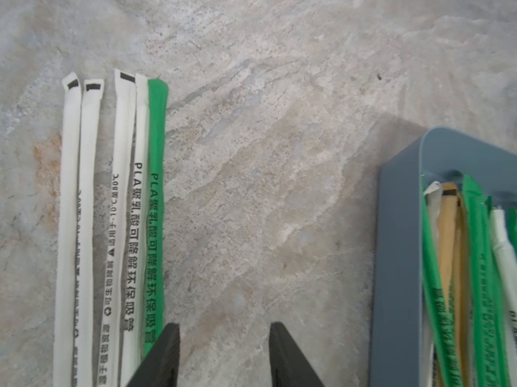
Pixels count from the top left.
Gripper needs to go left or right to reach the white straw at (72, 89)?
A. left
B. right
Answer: A. left
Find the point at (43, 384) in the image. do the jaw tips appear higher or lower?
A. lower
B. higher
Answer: B. higher
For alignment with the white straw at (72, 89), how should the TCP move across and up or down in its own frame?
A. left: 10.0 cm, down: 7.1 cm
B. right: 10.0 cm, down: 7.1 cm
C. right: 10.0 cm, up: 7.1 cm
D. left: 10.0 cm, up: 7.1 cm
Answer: D. left: 10.0 cm, up: 7.1 cm
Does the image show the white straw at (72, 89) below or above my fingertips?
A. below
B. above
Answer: B. above
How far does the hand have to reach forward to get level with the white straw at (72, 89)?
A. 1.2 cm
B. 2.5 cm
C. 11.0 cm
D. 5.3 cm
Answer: C. 11.0 cm
